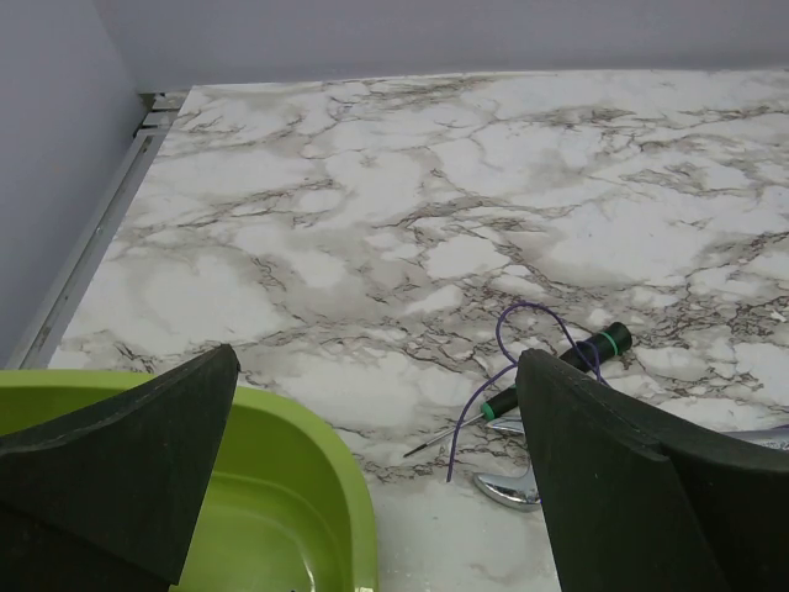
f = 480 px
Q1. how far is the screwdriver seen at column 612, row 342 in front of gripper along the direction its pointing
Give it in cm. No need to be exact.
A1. Close to 8 centimeters.

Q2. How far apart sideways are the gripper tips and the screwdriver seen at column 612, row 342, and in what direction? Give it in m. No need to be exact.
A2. 0.13 meters to the right, more or less.

